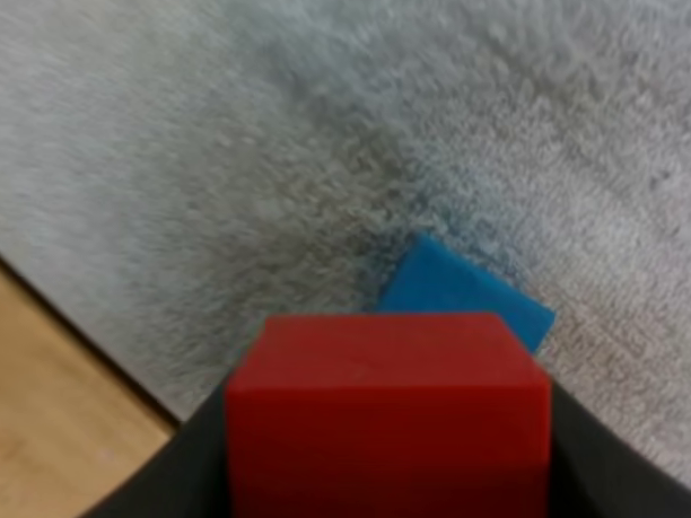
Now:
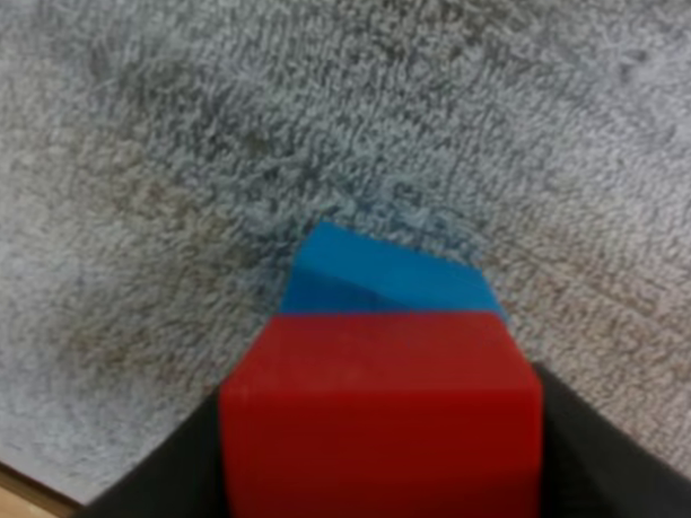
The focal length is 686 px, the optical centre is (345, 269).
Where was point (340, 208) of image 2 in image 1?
[436, 228]
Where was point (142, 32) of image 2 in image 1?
[336, 77]
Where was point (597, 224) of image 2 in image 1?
[614, 282]
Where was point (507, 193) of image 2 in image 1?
[556, 245]
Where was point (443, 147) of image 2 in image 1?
[519, 203]
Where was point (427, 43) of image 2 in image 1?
[525, 132]
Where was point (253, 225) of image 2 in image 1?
[371, 225]
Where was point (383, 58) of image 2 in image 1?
[493, 135]
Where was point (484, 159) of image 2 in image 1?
[546, 218]
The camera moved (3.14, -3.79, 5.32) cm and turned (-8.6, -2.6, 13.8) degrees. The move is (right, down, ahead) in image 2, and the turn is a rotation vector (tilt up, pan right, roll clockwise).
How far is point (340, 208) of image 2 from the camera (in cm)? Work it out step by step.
In image 1: (436, 228)
Lens distortion: small
With the camera's turn undone = (436, 228) rotated by (8.6, 2.6, -13.8) degrees = (445, 98)
Disparity in y = 98 - 208 = -110 px
Pixels from centre = 98 - 269 = -171 px
Depth = (focal length * move down - pixels from centre * move ahead) / disparity = (686 * (-3.79) - (-171) * 5.32) / (-110) = (-2599.94 - (-909.72)) / (-110) = -1690.22 / (-110) = 15.4 cm
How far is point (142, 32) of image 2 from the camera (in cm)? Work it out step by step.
In image 1: (336, 77)
Lens distortion: small
With the camera's turn undone = (336, 77) rotated by (8.6, 2.6, -13.8) degrees = (306, -34)
Disparity in x = 306 - 142 = 164 px
Pixels from centre = 306 - 345 = -39 px
Depth = (focal length * move right - pixels from centre * move ahead) / disparity = (686 * 3.14 - (-39) * 5.32) / 164 = (2154.04 - (-207.48)) / 164 = 2361.52 / 164 = 14.4 cm
